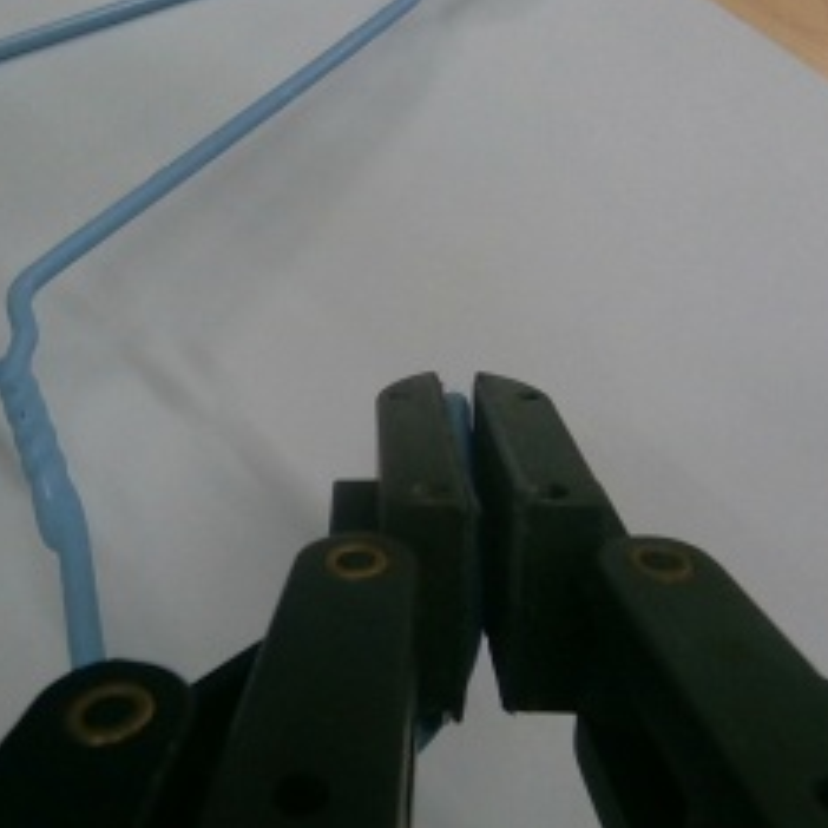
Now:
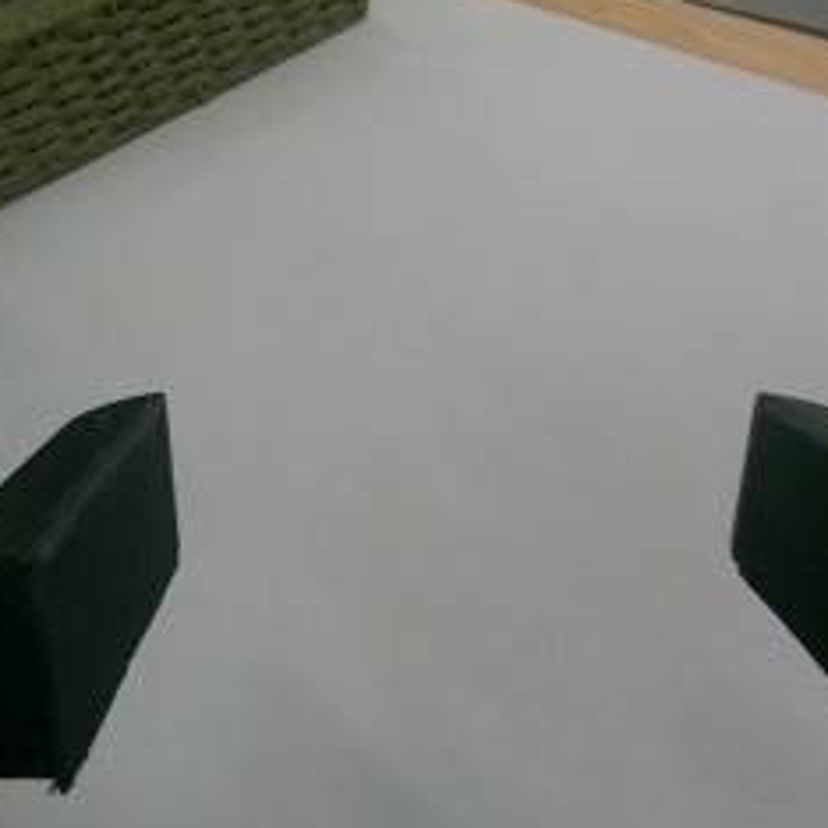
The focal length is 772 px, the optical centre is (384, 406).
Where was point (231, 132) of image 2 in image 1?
out of view
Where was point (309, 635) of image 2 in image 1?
out of view
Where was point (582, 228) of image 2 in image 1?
[377, 348]
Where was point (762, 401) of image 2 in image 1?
on the gripper
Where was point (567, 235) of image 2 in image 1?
[346, 366]
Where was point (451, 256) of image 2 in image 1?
[95, 403]
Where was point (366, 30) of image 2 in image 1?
out of view
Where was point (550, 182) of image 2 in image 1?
[333, 213]
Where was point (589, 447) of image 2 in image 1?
out of view
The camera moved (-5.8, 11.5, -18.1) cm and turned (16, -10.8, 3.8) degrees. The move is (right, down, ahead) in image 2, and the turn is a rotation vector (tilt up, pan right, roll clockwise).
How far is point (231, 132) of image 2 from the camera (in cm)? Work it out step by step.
In image 1: out of view, so can't triangulate
Depth ≈ 42.5 cm
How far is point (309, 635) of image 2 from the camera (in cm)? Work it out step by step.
In image 1: out of view, so can't triangulate
Depth ≈ 23.6 cm
